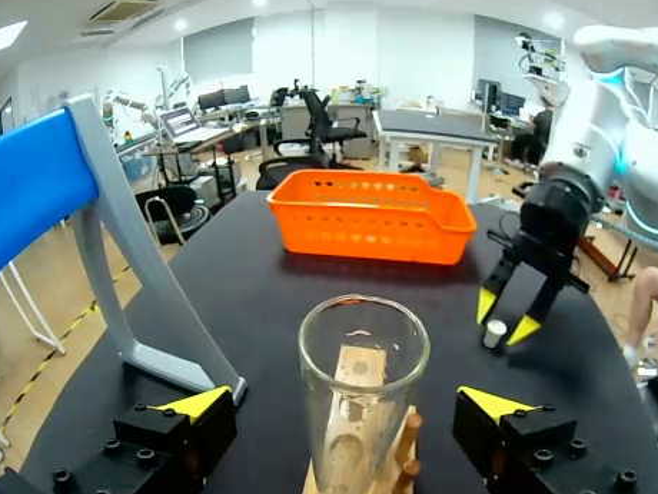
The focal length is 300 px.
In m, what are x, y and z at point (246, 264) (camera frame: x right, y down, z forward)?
(-0.122, 0.024, 0.441)

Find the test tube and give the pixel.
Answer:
(364, 368)

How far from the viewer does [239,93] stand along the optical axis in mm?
4906

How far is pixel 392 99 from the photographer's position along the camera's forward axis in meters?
4.538

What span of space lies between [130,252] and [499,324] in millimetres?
341

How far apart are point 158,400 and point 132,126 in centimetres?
493.4

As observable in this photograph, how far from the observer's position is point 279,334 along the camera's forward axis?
1.047 ft

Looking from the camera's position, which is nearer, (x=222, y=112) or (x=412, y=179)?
(x=412, y=179)

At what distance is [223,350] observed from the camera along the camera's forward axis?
300mm

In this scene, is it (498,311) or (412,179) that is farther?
(412,179)

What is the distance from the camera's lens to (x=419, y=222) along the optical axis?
38.3 centimetres

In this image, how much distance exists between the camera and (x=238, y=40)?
4497 millimetres

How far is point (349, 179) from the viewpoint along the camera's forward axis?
0.518m

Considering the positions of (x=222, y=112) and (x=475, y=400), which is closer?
(x=475, y=400)

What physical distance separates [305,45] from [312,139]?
12.875 ft

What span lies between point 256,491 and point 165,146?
2087 mm

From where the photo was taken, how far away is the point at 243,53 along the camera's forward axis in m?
4.627

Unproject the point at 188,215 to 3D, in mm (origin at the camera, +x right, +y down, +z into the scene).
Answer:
(-675, -164, 1347)
